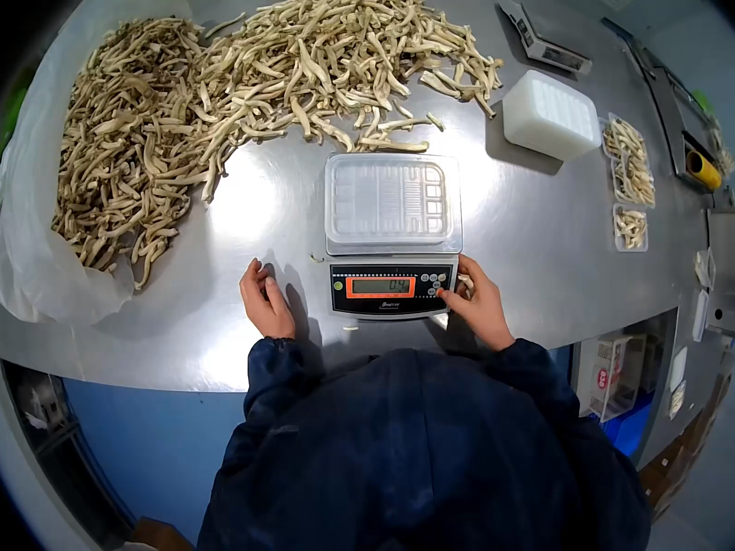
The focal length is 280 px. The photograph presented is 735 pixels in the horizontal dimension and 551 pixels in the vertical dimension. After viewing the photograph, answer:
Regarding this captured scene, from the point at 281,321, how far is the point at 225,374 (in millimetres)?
205

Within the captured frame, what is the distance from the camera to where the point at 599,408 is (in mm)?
1060

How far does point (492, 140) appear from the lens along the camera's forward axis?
1.524 feet

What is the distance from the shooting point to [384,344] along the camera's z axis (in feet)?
1.544

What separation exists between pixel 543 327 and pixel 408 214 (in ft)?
1.183

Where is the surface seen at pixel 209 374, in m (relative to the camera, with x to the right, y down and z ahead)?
(-0.314, 0.187, 0.467)

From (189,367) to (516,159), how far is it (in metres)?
0.761

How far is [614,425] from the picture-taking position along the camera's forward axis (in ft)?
3.306

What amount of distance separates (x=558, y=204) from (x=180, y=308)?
77.6 cm

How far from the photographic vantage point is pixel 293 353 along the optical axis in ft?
1.326

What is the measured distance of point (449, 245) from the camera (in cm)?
37.1

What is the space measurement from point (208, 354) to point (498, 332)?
508 mm

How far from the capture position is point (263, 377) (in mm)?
369

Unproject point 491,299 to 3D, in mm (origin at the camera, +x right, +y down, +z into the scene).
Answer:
(173, 33, 369)

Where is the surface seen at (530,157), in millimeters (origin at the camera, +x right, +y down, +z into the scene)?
(320, -245, 465)

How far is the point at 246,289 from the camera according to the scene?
0.405 metres

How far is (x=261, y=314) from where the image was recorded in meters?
0.403
